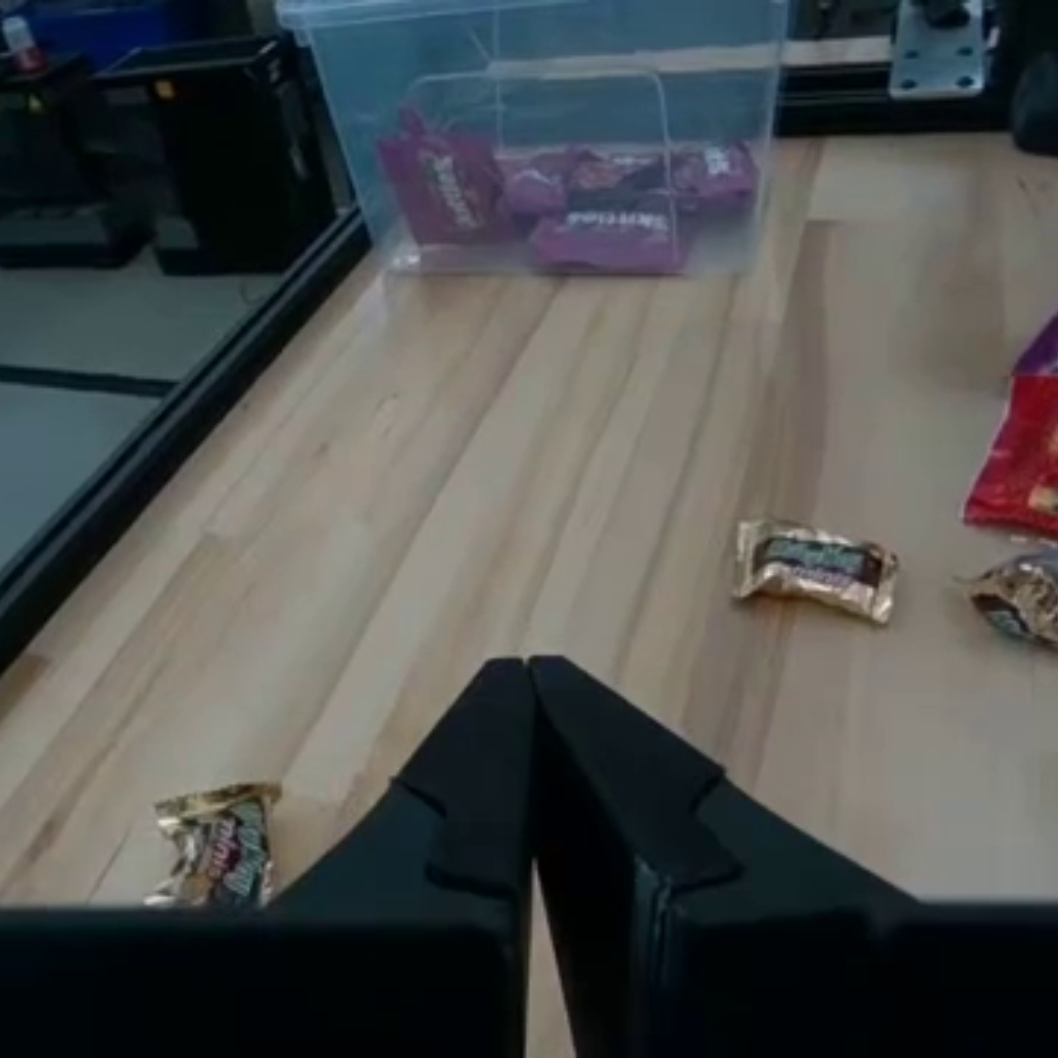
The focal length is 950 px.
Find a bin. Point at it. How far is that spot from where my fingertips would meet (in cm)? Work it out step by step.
Where the fingertips would meet: pixel (517, 703), depth ≈ 11.0 cm
Bin: pixel (556, 121), depth ≈ 46.1 cm
Forward = object depth − fingertip depth = 46.1 − 11.0 = 35.1 cm
Right of the fingertips ≈ 5.2 cm
Down from the fingertips ≈ -22.1 cm
Straight-line distance = √(forward² + right² + down²) = √(35.1² + 5.2² + (-22.1)²) = 41.8 cm
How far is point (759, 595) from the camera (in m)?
0.326
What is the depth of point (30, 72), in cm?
256.1
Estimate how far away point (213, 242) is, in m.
2.605
